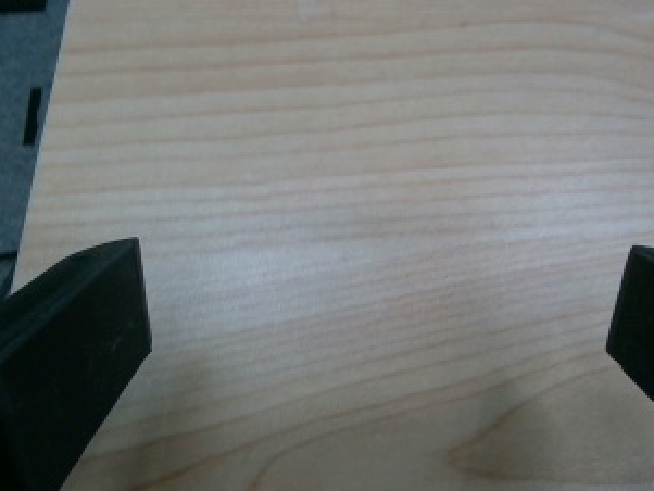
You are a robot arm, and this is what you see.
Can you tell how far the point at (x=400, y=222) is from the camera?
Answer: Around 12.8 cm.
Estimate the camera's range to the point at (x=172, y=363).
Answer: It's roughly 11.0 cm from the lens.
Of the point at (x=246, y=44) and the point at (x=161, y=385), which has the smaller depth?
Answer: It's the point at (x=161, y=385).
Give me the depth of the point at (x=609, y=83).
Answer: The camera is 15.2 cm from the point at (x=609, y=83).
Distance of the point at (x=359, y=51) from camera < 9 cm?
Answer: no
